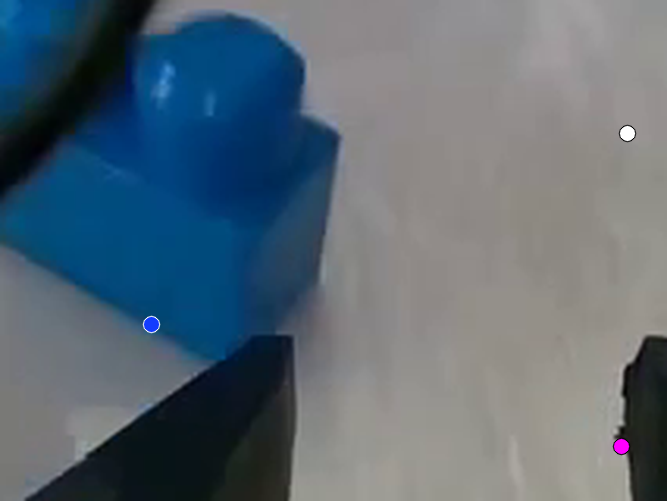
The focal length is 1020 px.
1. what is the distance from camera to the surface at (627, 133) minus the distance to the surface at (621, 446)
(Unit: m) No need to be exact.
0.06
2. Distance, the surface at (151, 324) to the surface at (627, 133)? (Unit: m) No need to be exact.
0.13
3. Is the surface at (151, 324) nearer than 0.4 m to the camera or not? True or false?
True.
